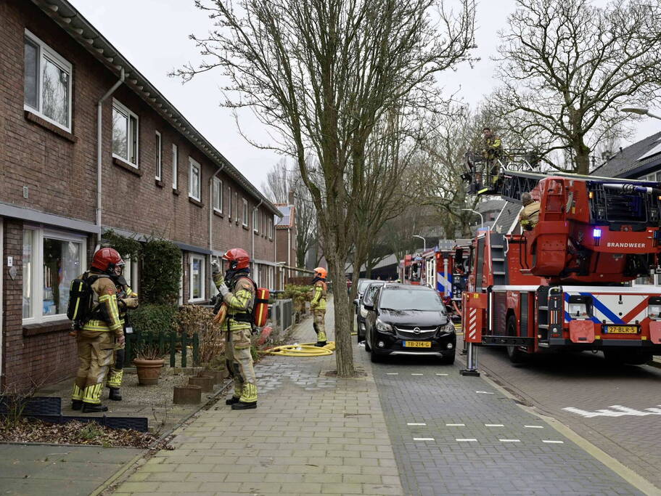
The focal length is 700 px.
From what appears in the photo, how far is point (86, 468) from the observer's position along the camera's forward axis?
548cm

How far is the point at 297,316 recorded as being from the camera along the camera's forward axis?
2496cm

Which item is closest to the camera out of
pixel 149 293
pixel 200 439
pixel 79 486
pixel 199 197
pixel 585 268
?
pixel 79 486

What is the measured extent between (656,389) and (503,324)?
3.10 m

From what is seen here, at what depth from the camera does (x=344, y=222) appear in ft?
39.5

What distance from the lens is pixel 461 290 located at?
24.6 meters

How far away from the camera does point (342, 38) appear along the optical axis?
11100 millimetres

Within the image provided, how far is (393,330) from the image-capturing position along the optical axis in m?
13.4

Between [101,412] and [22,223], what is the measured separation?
2890mm

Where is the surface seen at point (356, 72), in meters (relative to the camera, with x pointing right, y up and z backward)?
(0.42, 2.85, -11.36)

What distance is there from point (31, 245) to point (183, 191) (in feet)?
27.4

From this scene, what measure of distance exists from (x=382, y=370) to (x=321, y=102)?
16.1 feet

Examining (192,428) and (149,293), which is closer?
(192,428)

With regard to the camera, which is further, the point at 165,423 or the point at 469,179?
the point at 469,179

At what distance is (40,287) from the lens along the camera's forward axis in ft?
31.7

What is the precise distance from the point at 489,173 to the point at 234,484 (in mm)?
11753

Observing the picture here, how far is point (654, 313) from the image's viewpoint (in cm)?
1131

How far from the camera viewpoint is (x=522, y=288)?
40.8 ft

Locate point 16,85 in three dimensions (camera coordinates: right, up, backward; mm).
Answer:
(-3934, 2035, -8787)

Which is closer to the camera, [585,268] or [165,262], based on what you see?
[585,268]

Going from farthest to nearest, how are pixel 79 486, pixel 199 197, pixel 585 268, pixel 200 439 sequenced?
pixel 199 197
pixel 585 268
pixel 200 439
pixel 79 486

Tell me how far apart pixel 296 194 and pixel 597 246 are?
11.3 m

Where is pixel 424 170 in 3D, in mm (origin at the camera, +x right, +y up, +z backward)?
(4567, 3788, -34093)
